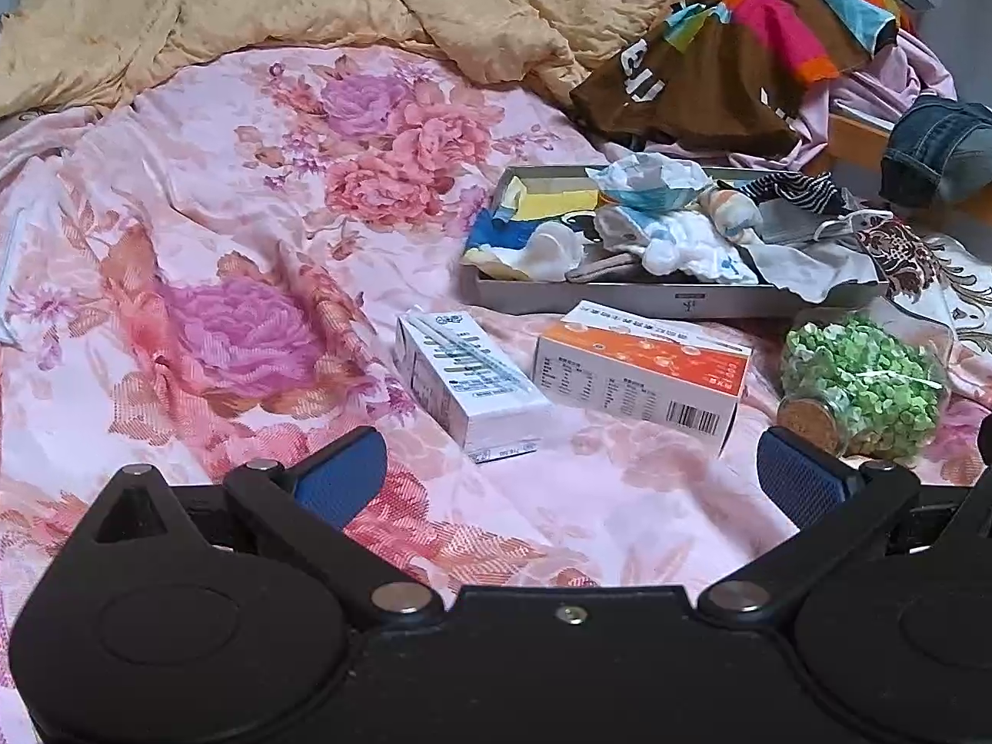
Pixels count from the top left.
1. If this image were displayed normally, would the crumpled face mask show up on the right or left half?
Right.
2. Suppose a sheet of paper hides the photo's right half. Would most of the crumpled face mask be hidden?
Yes.
